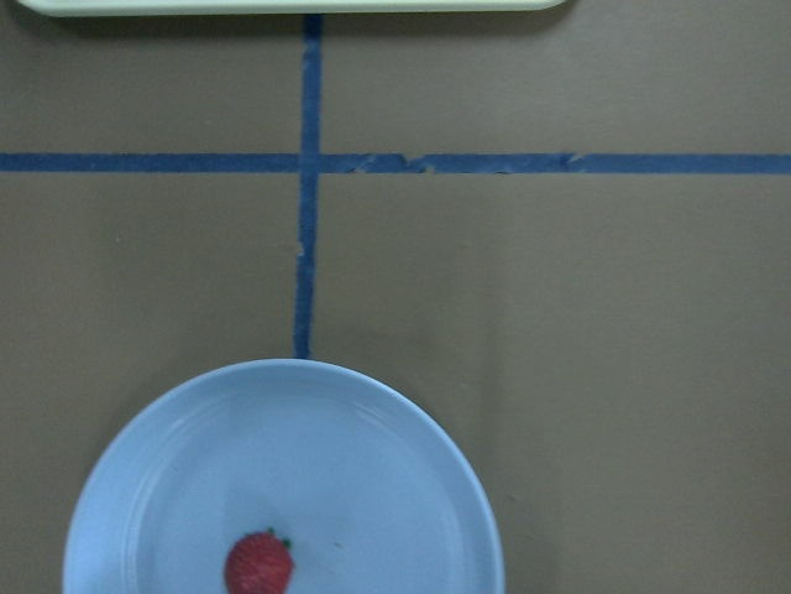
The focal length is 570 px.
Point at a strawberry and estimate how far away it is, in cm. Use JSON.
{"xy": [260, 563], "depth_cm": 27.3}
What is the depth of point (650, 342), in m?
0.280
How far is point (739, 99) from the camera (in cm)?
28.2
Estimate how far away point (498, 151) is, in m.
0.288
